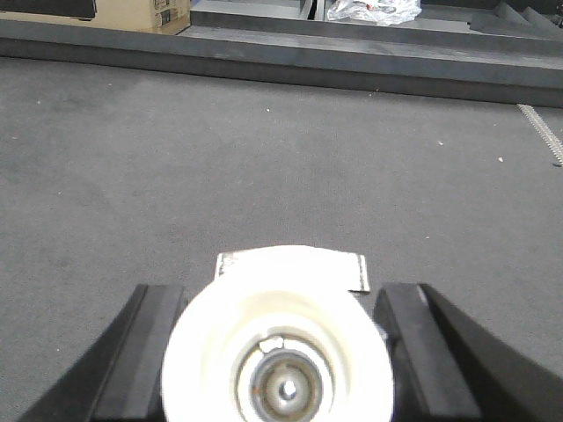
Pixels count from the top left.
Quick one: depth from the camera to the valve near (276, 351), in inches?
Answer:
about 3.8 inches
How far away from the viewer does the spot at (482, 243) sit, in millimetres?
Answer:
about 563 millimetres
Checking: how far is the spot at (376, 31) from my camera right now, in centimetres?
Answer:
about 106.0 centimetres
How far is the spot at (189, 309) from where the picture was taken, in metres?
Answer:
about 0.096 metres
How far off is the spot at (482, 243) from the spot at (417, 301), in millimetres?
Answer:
about 514 millimetres
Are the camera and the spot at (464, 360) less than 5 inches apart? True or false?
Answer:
true
